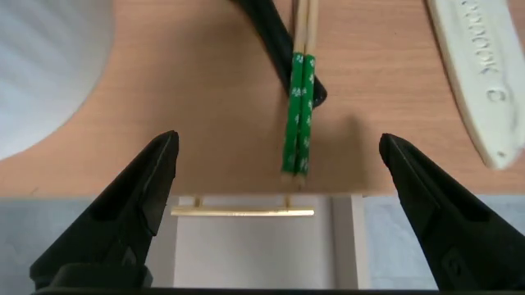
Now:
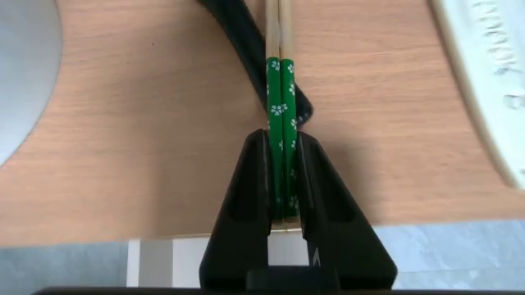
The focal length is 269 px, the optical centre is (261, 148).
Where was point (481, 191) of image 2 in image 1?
[463, 169]
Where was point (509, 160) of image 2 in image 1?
[488, 144]
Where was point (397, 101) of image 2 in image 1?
[396, 91]
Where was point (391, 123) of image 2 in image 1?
[391, 110]
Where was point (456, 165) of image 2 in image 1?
[443, 146]
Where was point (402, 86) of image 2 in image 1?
[401, 79]
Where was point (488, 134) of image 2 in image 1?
[471, 122]
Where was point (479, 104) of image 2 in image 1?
[465, 97]
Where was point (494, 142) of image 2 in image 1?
[476, 129]
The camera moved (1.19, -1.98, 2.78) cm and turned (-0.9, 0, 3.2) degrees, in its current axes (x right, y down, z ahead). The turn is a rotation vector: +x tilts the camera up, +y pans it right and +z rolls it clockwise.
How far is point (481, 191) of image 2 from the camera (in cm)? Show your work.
Same point in image 1: (463, 169)
Lens distortion: small
Without the rotation = (463, 169) rotated by (0.9, 0, -3.2) degrees = (464, 153)
Shift in y = 153 - 191 = -38 px
Pixels from centre = 153 - 148 = 5 px
Depth = (focal length * move down - pixels from centre * move ahead) / shift = (269 * (-1.98) - 5 * 2.78) / (-38) = (-532.62 - 13.9) / (-38) = -546.52 / (-38) = 14.4 cm
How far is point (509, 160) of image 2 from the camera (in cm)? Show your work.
Same point in image 1: (488, 144)
Lens distortion: small
Without the rotation = (488, 144) rotated by (0.9, 0, -3.2) degrees = (487, 127)
Shift in y = 127 - 160 = -33 px
Pixels from centre = 127 - 148 = -21 px
Depth = (focal length * move down - pixels from centre * move ahead) / shift = (269 * (-1.98) - (-21) * 2.78) / (-33) = (-532.62 - (-58.38)) / (-33) = -474.24 / (-33) = 14.4 cm
